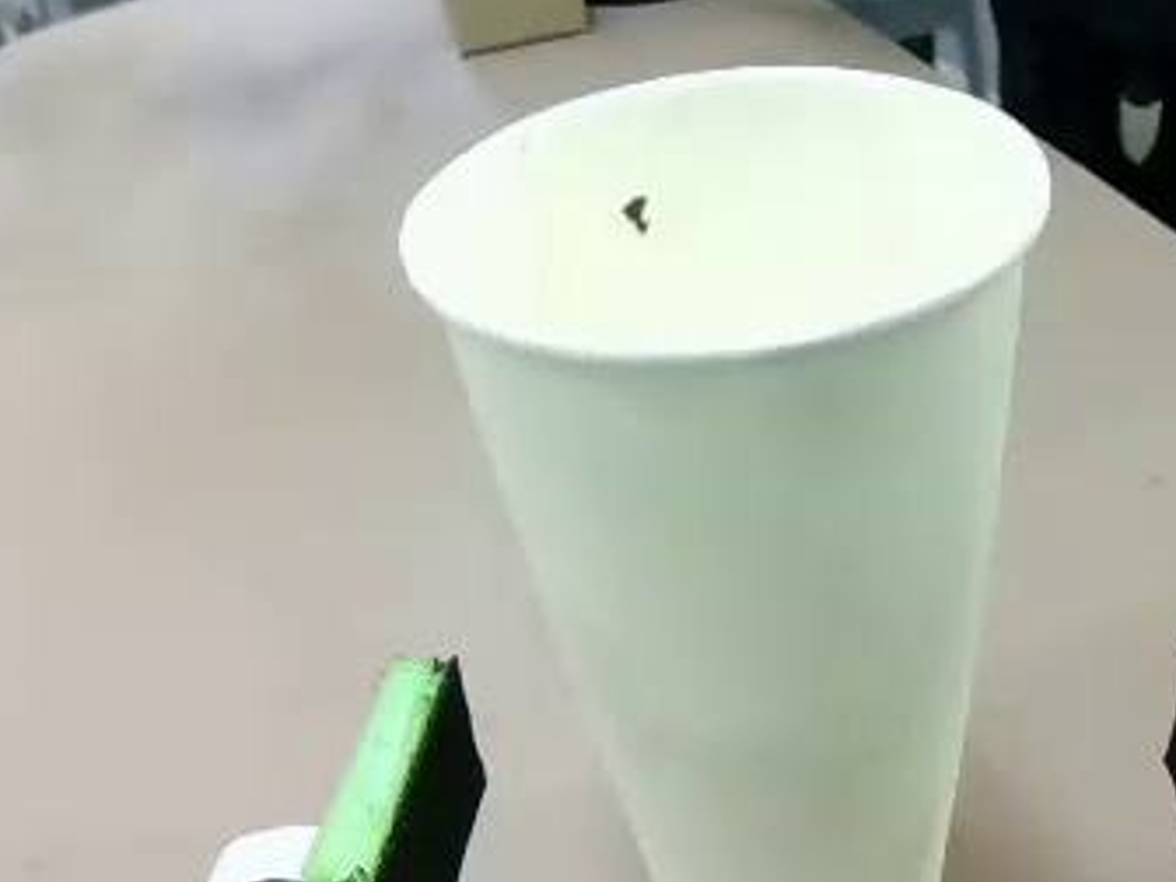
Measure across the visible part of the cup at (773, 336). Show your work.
Real span ≈ 13.4 cm
Endpoints: (670, 77), (956, 792)
Apparent span = sqrt((956 - 670)^2 + (792 - 77)^2) = 770 px
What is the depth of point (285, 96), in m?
0.72
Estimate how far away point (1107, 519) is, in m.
0.34
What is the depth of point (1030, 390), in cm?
40.0
